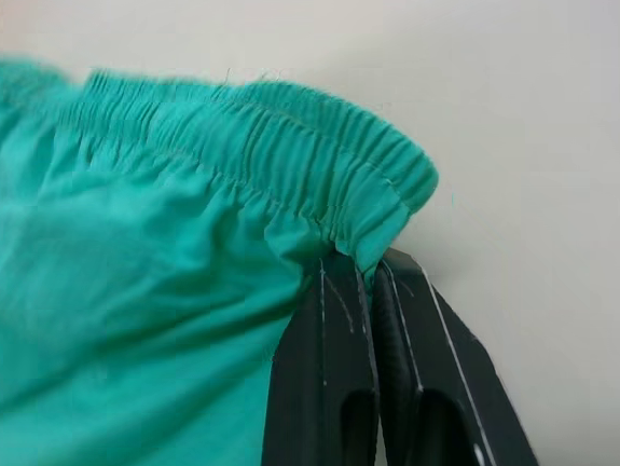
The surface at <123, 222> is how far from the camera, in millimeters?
97 millimeters.
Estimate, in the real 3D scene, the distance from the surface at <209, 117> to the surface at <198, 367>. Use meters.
0.056 meters.
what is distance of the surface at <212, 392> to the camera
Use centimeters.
9.1 centimeters.
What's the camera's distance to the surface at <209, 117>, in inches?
3.8 inches.
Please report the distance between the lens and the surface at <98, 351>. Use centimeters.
9.6 centimeters.
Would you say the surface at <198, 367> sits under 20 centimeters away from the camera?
Yep.
